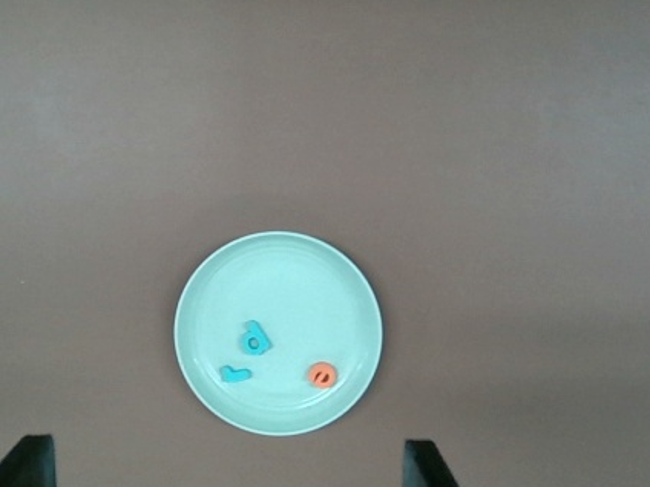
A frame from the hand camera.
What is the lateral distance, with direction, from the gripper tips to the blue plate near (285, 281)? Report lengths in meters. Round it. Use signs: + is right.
0.03
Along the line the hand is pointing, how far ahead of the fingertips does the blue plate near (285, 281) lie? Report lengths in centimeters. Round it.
42
